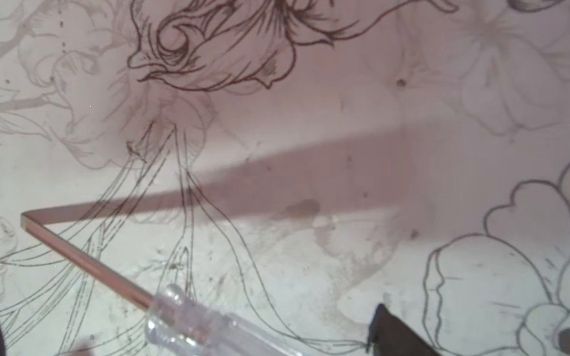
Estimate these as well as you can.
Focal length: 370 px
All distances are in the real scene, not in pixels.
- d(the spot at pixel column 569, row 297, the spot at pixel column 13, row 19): 19 cm.
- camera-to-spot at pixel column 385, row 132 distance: 12 cm.
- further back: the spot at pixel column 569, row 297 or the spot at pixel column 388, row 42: The spot at pixel column 569, row 297.
